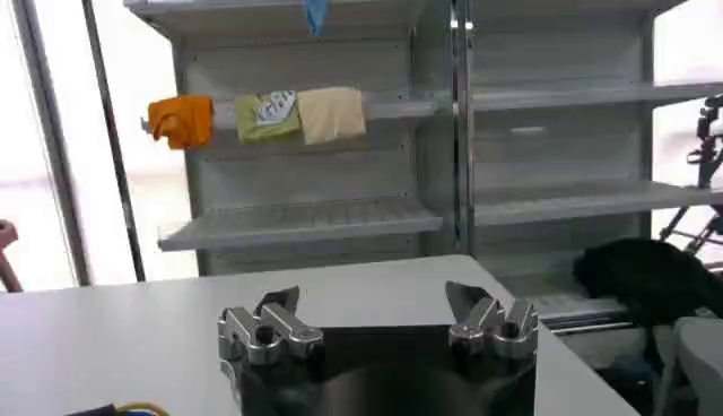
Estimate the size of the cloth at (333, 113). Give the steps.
True size ≈ 18.6 cm
Opposite edges: (301, 118), (363, 110)
Apparent size = sqrt((363 - 301)^2 + (118 - 110)^2) = 63 px
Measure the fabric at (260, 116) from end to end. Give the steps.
True size ≈ 18.4 cm
Opposite edges: (236, 120), (297, 112)
Apparent size = sqrt((297 - 236)^2 + (120 - 112)^2) = 62 px
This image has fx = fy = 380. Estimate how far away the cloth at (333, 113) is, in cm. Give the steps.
Distance from the camera = focal length * true size / apparent size = 380 * 18.6 / 63 = 112.2 cm
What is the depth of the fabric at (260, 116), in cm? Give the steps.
Distance from the camera = focal length * true size / apparent size = 380 * 18.4 / 62 = 112.8 cm
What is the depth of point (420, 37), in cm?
133.3
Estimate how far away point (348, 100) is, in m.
1.122
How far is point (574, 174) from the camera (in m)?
1.594
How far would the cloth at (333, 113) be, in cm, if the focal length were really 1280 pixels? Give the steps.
Distance from the camera = focal length * true size / apparent size = 1280 * 18.6 / 63 = 377.9 cm
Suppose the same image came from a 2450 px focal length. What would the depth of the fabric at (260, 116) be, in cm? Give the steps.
Distance from the camera = focal length * true size / apparent size = 2450 * 18.4 / 62 = 727.1 cm
